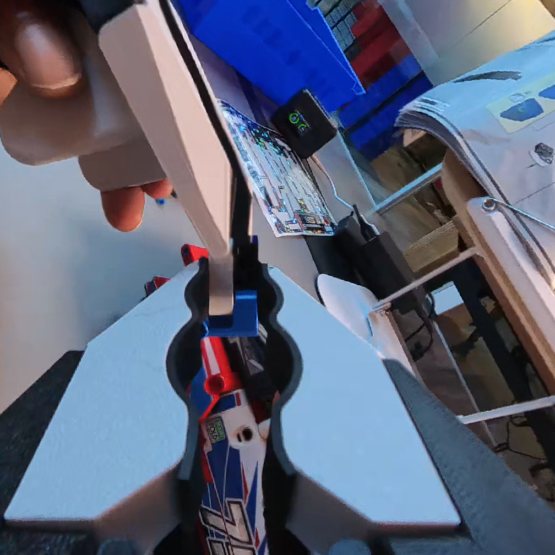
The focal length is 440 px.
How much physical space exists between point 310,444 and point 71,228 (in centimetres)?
20.4

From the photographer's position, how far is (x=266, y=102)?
656 millimetres

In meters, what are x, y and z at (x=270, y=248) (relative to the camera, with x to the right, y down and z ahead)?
(-0.010, -0.027, 0.417)

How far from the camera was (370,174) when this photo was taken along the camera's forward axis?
5.008 m

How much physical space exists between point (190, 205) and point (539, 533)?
10.3cm

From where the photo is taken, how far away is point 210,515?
18.5 cm

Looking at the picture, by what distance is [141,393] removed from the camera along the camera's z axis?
0.264 feet

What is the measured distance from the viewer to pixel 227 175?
12.8 cm

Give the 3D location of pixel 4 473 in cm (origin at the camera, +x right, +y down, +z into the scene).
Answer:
(-4.3, 3.1, 6.4)

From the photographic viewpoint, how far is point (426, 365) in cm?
316.1

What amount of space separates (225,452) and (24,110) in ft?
0.487

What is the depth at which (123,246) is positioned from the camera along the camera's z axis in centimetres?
25.6

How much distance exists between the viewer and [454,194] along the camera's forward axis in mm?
417

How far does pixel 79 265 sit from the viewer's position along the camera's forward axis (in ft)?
0.730

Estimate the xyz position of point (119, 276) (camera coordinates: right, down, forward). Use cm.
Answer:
(-9.0, -0.1, 24.2)
